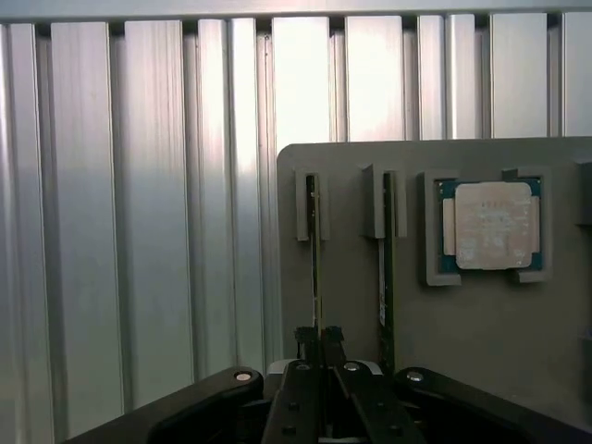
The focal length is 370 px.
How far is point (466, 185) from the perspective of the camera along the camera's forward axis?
178 millimetres

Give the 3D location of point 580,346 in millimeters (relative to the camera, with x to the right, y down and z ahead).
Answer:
(154, 65, 194)

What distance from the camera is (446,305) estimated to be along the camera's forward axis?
19.2cm

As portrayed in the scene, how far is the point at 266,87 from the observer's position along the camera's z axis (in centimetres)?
20.0

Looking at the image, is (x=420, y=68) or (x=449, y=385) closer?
(x=449, y=385)

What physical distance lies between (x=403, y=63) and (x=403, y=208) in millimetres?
88

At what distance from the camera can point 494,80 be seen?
0.199m

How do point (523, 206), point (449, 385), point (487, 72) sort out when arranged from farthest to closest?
point (487, 72), point (523, 206), point (449, 385)

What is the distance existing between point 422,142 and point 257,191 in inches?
3.60

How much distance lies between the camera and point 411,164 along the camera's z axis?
0.623 feet

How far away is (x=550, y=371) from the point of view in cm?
19.4

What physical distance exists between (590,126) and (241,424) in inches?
9.11

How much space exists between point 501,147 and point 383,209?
0.256 feet

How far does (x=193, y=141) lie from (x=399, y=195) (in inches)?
4.44

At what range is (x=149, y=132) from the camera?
0.198 metres

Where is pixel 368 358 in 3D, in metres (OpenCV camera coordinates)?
(0.039, 0.069, 0.191)

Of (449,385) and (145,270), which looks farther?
(145,270)

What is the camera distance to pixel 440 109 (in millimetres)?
199

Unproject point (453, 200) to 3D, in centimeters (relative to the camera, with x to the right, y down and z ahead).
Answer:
(7.8, -1.3, 17.9)

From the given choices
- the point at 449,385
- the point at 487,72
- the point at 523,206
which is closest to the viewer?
the point at 449,385

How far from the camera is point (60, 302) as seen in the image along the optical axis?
0.653 feet

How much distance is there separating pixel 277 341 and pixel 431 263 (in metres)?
0.092

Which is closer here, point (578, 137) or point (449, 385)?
point (449, 385)
